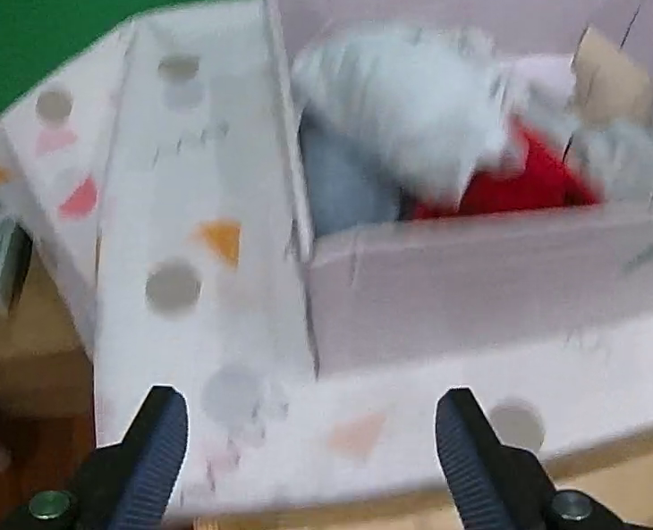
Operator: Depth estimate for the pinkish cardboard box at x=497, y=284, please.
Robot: 7.9 inches
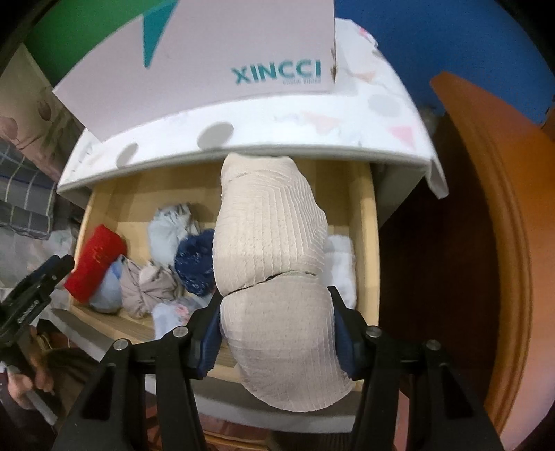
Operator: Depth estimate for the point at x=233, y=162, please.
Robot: 4.7 inches
